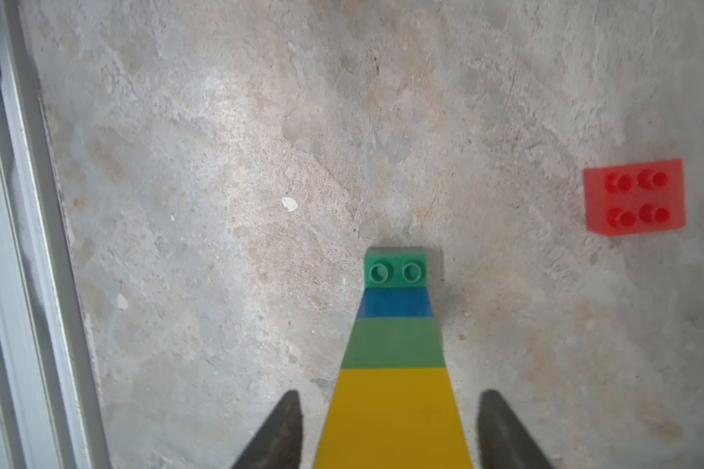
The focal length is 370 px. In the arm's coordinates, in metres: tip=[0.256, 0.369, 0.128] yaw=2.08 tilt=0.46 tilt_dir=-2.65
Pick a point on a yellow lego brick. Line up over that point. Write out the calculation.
Yellow lego brick: at (393, 450)
Going straight down, the gripper lands at: (395, 402)
Offset right in the picture ≈ -0.001 m
Offset up in the picture ≈ 0.000 m
Picture right, in the arm's axes = (cos(yaw), sin(yaw)) = (cos(2.08), sin(2.08)) = (-0.487, 0.873)
Picture up, in the arm's axes = (-sin(yaw), cos(yaw)) = (-0.873, -0.487)
Move = offset right × picture right + offset up × picture up = -0.001 × (-0.487, 0.873) + 0.000 × (-0.873, -0.487) = (0.000, -0.001) m
Goal = tip + move = (0.256, 0.369) + (0.000, -0.001) = (0.256, 0.368) m
Length of the move = √(0.000² + (-0.001)²) = 0.001 m
Lined up before the move (within 0.02 m)? 0.001 < 0.02, so yes
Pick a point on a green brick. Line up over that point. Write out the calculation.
Green brick: at (401, 265)
Going straight down, the gripper lands at: (395, 402)
Offset right in the picture ≈ 0.003 m
Offset up in the picture ≈ 0.016 m
Picture right, in the arm's axes = (cos(yaw), sin(yaw)) = (cos(2.08), sin(2.08)) = (-0.487, 0.873)
Picture up, in the arm's axes = (-sin(yaw), cos(yaw)) = (-0.873, -0.487)
Move = offset right × picture right + offset up × picture up = 0.003 × (-0.487, 0.873) + 0.016 × (-0.873, -0.487) = (-0.015, -0.005) m
Goal = tip + move = (0.256, 0.369) + (-0.015, -0.005) = (0.241, 0.364) m
Length of the move = √((-0.015)² + (-0.005)²) = 0.016 m
Lined up before the move (within 0.02 m)? 0.016 < 0.02, so yes
